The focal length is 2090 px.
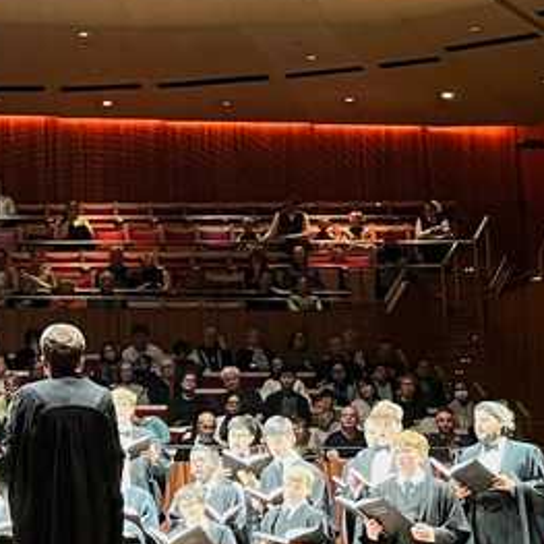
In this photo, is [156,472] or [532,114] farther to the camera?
[532,114]

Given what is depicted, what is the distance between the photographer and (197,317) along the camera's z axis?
18345 millimetres

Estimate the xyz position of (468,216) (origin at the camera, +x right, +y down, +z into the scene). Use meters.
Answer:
(2.07, -0.59, 22.09)

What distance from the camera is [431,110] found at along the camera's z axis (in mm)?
20965

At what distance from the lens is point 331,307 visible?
1843cm

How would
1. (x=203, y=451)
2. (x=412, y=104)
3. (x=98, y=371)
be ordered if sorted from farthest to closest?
(x=412, y=104), (x=98, y=371), (x=203, y=451)

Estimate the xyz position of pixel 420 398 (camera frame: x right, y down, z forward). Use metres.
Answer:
(1.11, 0.94, 15.67)

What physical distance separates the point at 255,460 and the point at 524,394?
8307mm

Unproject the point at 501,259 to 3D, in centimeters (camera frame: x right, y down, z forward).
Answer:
(236, -13, 2155)

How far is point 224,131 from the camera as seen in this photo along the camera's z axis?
2186 cm

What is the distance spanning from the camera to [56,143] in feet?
70.5

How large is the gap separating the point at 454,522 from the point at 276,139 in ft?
39.7

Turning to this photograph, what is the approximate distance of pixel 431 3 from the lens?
55.4ft

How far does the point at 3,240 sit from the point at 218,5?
334 centimetres

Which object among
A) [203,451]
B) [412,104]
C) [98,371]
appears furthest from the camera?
[412,104]

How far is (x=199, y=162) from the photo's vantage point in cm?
2172

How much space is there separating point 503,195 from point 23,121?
16.8ft

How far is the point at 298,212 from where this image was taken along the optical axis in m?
19.6

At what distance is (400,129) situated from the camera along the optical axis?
22196 millimetres

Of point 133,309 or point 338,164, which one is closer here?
point 133,309

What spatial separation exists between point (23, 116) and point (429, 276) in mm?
4976

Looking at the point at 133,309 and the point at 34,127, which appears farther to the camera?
the point at 34,127

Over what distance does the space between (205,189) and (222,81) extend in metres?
2.37
